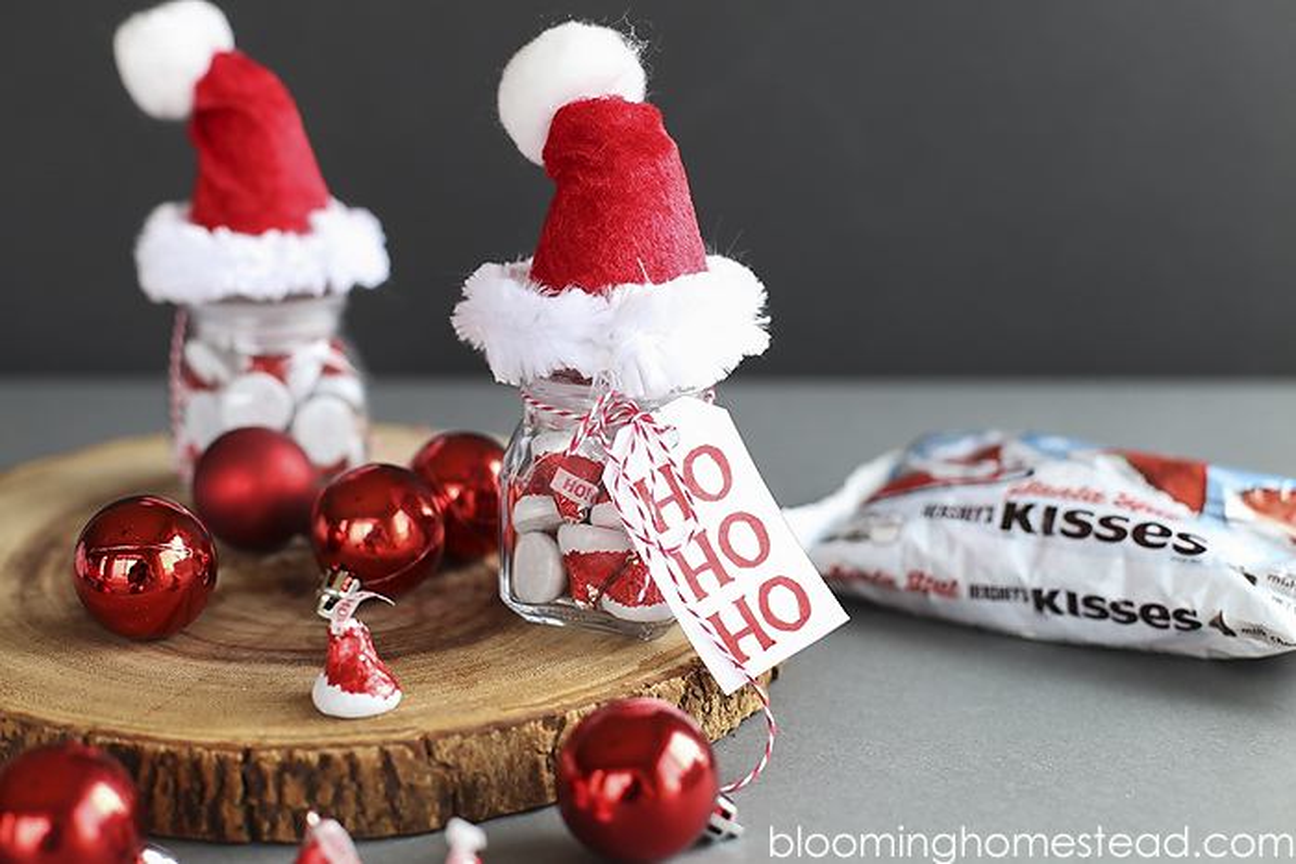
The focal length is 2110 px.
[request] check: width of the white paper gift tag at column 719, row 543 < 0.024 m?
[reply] nope
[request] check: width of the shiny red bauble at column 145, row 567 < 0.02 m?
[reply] nope
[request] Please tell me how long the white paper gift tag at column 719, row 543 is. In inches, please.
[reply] The length of the white paper gift tag at column 719, row 543 is about 2.9 in.
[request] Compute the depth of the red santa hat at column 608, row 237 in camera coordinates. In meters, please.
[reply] Relative to the camera, the red santa hat at column 608, row 237 sits at a depth of 0.562 m.
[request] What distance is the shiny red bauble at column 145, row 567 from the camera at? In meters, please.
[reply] The distance from the camera to the shiny red bauble at column 145, row 567 is 0.574 m.
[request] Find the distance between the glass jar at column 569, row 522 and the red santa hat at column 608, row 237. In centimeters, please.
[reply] Measured in 3D, the distance from the glass jar at column 569, row 522 to the red santa hat at column 608, row 237 is 8.0 cm.
